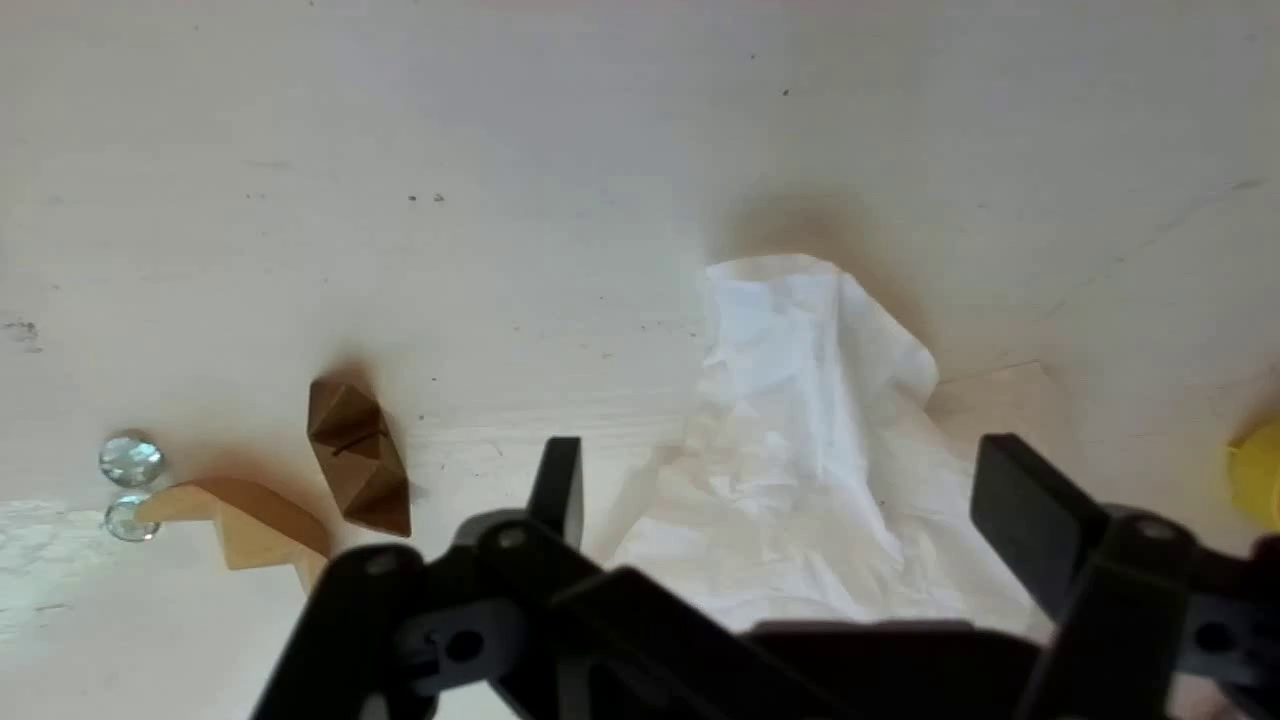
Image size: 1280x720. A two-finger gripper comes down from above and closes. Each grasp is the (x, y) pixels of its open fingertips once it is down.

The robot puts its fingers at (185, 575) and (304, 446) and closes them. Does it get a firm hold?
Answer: Yes

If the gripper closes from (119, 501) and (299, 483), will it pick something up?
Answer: No

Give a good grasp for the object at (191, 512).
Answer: [[215, 564], [281, 469]]

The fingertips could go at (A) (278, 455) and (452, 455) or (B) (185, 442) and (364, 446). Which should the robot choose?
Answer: A

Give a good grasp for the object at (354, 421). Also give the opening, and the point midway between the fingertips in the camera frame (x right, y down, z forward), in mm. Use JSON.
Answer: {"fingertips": [[309, 469], [420, 436]], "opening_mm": 44, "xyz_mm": [-106, 34, 279]}

